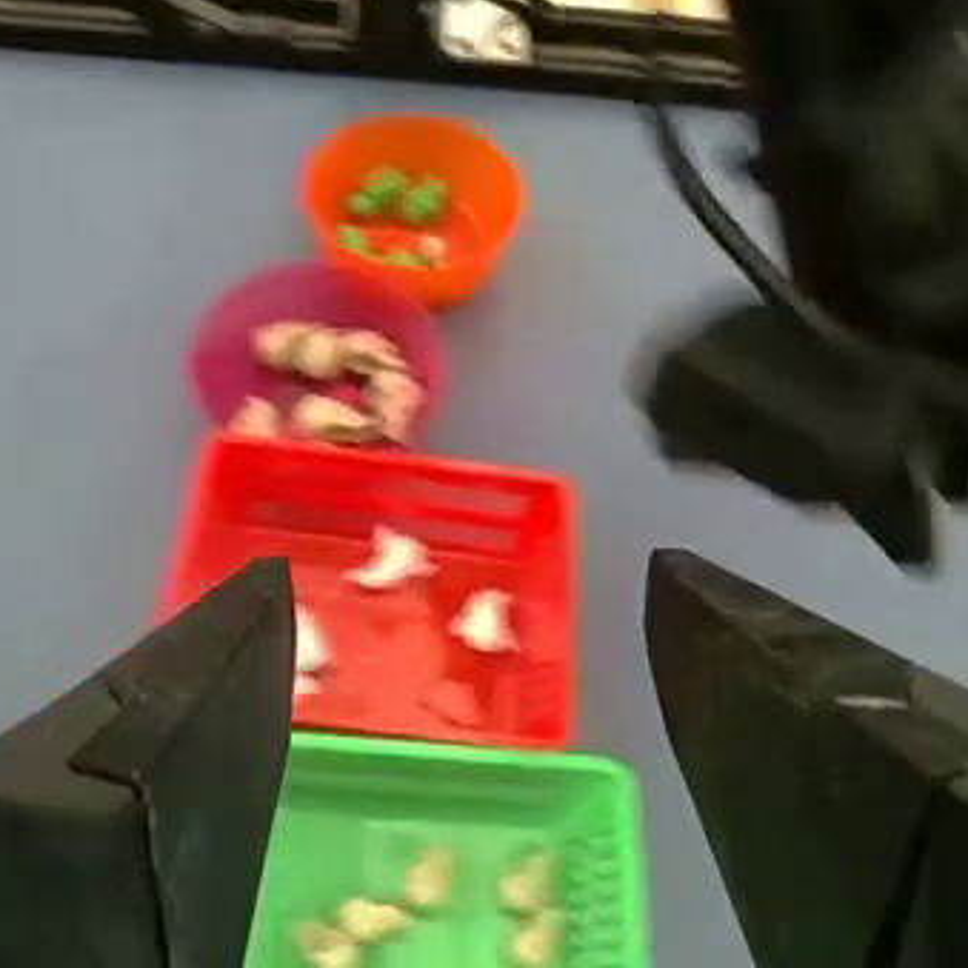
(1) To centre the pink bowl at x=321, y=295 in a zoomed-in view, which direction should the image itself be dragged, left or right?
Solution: Right
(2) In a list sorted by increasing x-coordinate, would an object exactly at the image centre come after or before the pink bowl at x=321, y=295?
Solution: After
